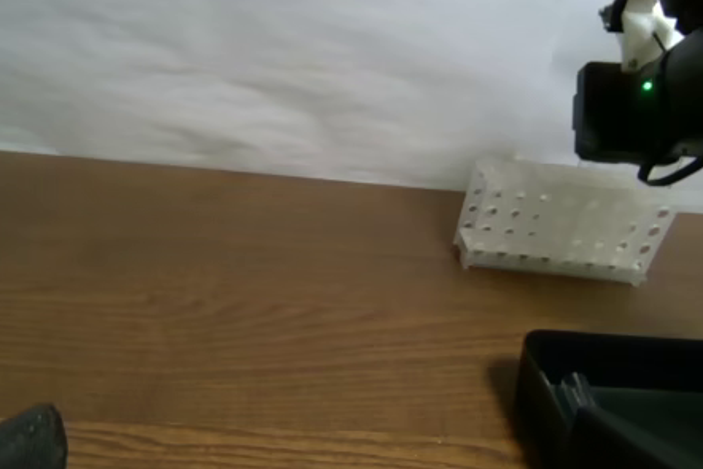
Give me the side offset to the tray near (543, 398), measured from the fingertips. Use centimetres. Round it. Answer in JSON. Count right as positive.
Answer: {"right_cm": 13}
